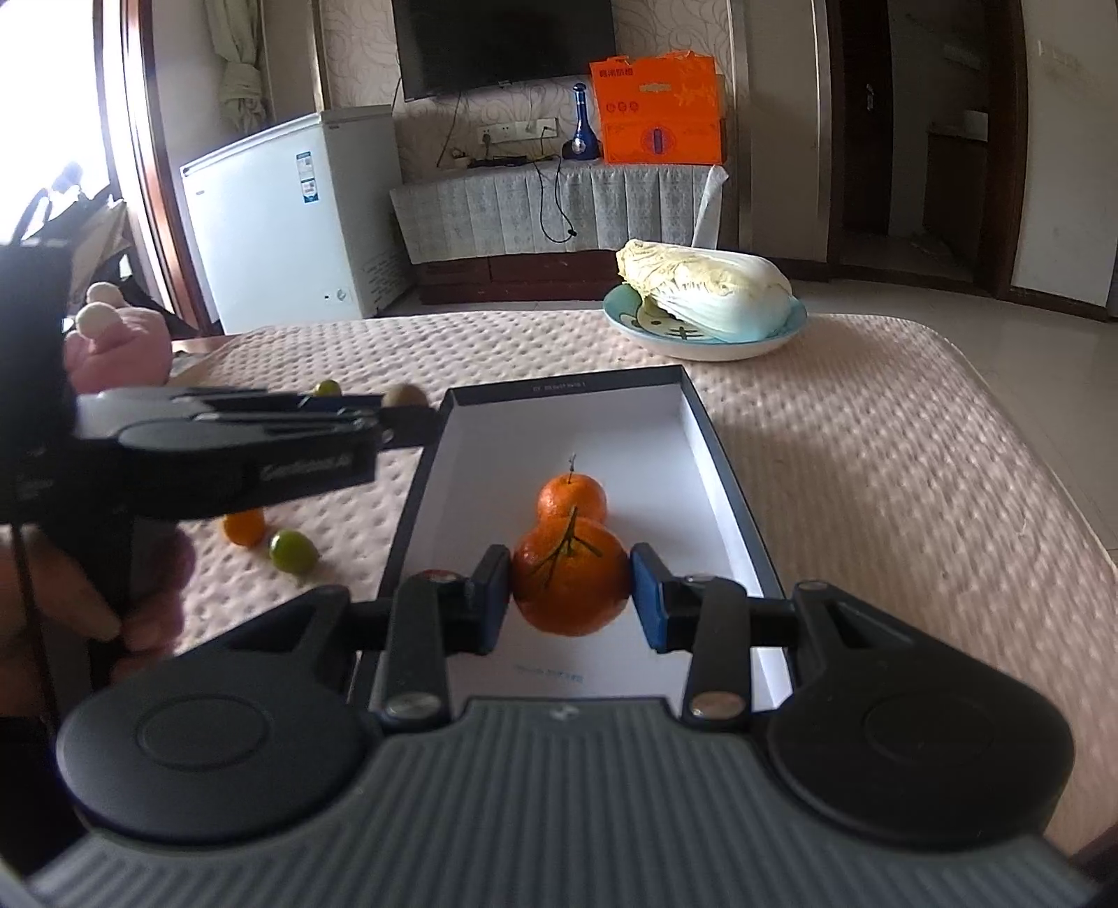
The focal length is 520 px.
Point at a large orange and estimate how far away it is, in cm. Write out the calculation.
Position in the image: (568, 566)
Edges: (553, 518), (588, 634)
Size in pixels = √((588 − 553)² + (634 − 518)²) = 121 px
Real size ≈ 3.2 cm
Depth = focal length × real size / size in pixels = 520 × 3.2 / 121 = 13.8 cm
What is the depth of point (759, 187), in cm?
182.7
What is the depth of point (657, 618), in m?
0.099
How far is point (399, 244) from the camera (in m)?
2.040
